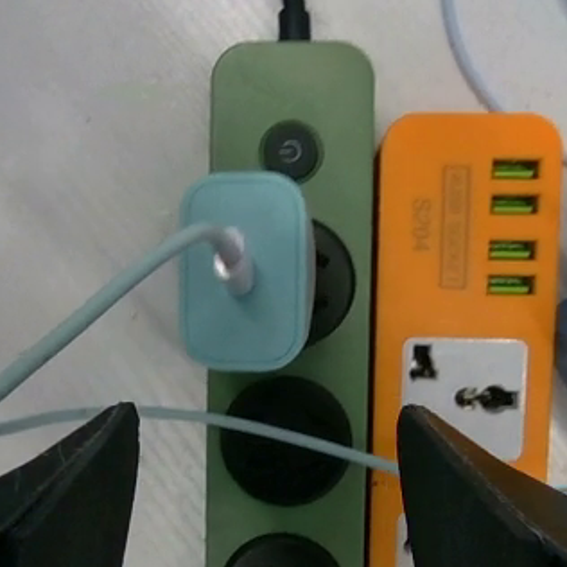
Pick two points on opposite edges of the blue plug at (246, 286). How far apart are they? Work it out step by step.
Actual size ~ 4.2 cm
Opposite edges: (246, 173), (246, 370)
Apparent size = 370 - 173 = 197 px
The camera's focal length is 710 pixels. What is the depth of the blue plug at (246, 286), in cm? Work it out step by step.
Depth = focal length * actual size / apparent size = 710 * 4.2 / 197 = 15.1 cm
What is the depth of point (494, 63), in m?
0.21
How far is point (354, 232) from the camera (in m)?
0.19
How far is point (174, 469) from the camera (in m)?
0.23
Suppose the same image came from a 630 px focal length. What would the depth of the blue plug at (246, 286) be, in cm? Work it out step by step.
Depth = focal length * actual size / apparent size = 630 * 4.2 / 197 = 13.4 cm
